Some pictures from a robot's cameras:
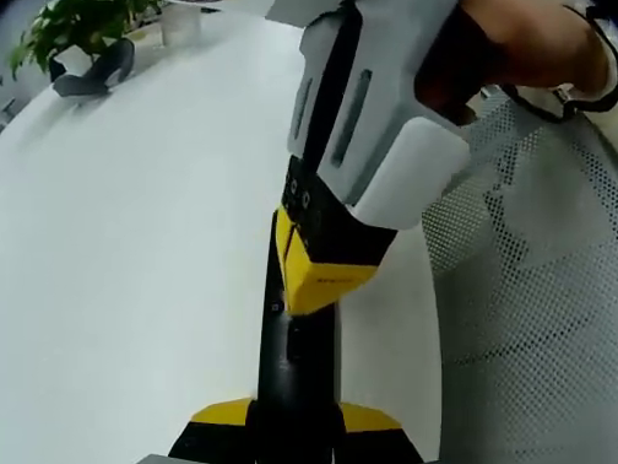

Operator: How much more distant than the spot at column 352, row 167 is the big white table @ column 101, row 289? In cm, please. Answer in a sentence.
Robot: My estimate is 7.2 centimetres.
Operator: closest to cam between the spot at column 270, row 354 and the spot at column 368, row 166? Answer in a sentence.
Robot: The spot at column 368, row 166 is closer to the camera.
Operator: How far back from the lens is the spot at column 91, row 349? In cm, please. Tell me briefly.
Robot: About 10.8 centimetres from the camera.
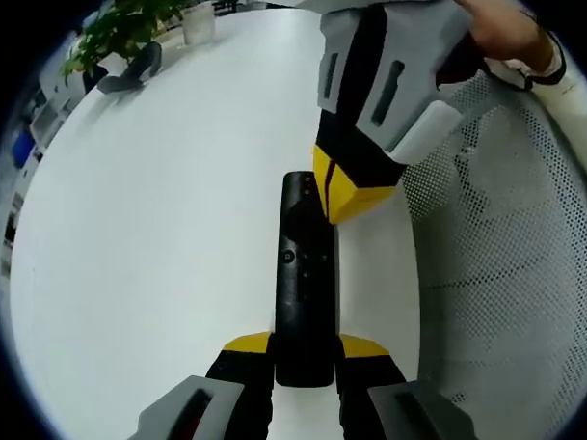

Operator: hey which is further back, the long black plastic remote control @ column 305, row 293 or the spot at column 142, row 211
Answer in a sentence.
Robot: The spot at column 142, row 211, it's more distant.
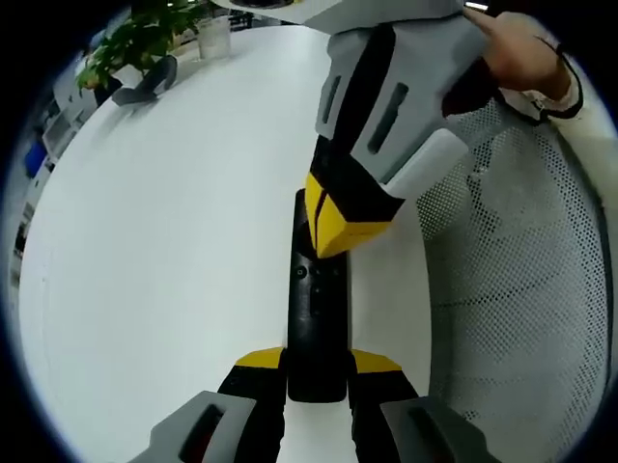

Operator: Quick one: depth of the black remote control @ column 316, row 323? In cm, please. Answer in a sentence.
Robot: The depth is 11.8 centimetres.
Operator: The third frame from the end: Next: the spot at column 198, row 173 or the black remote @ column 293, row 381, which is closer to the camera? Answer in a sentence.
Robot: The black remote @ column 293, row 381 is nearer the lens.
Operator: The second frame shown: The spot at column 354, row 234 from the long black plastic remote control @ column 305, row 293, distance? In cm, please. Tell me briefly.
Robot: 5.9 centimetres
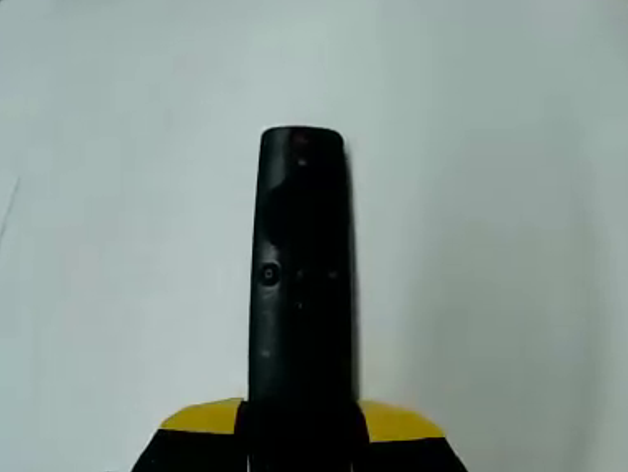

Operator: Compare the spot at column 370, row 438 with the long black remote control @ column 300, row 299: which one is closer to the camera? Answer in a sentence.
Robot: The closer one is the spot at column 370, row 438.
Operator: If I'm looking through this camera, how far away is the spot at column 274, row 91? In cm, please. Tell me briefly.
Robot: Roughly 17.8 centimetres from the viewpoint.
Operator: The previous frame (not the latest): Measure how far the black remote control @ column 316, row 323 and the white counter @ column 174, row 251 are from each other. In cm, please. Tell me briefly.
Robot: Best guess: 12.9 centimetres.
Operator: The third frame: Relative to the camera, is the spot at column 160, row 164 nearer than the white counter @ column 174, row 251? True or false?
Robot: False.
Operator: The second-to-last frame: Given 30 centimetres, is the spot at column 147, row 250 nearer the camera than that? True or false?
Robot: True.
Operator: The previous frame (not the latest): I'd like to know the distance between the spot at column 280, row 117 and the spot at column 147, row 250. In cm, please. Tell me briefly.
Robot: Estimated: 20.6 centimetres.
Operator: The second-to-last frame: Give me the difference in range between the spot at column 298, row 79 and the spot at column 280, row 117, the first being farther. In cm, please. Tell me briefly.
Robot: by 4.8 centimetres
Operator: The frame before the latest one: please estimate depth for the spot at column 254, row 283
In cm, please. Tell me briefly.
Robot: 13.9 centimetres, roughly.
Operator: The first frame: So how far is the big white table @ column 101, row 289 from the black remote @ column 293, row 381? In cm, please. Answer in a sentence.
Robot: It's about 14.2 centimetres.
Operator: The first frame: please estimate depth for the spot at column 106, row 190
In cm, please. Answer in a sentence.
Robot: The camera is 17.9 centimetres from the spot at column 106, row 190.
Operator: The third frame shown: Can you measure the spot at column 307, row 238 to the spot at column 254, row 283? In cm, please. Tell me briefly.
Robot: Best guess: 4.9 centimetres.
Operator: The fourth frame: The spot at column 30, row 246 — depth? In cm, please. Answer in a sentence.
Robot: The spot at column 30, row 246 sits about 16.6 centimetres away.
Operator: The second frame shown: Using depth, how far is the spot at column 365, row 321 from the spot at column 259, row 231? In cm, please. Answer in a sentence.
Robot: I'd say 10.1 centimetres.
